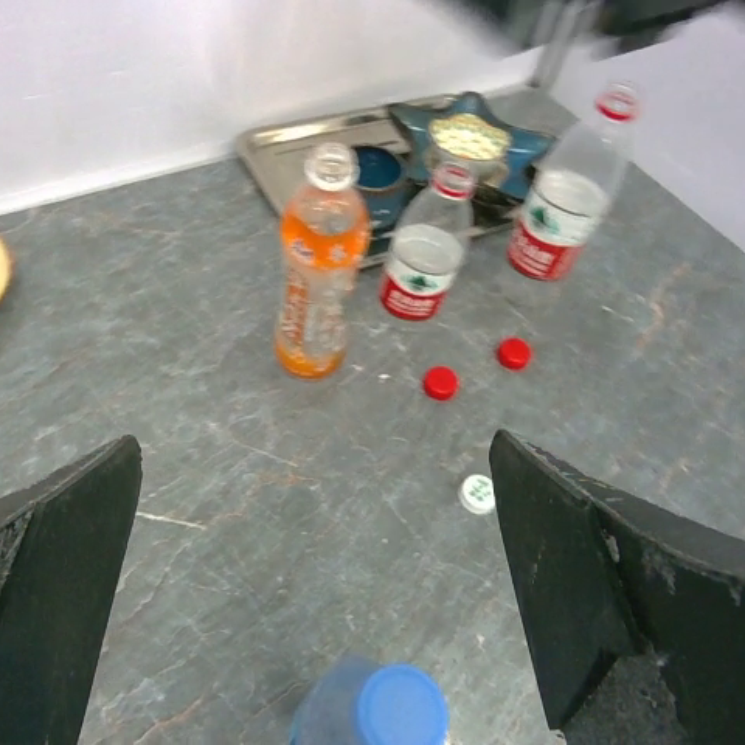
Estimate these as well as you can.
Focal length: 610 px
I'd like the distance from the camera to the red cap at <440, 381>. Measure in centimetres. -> Somewhere near 55.0 centimetres.
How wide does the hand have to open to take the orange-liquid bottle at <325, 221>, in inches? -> About 2.1 inches.
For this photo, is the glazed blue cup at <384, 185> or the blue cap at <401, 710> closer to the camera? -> the blue cap
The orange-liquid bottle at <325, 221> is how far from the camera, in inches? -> I'd say 15.8 inches.
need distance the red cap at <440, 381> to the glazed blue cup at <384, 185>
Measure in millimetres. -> About 248 millimetres, straight-line.
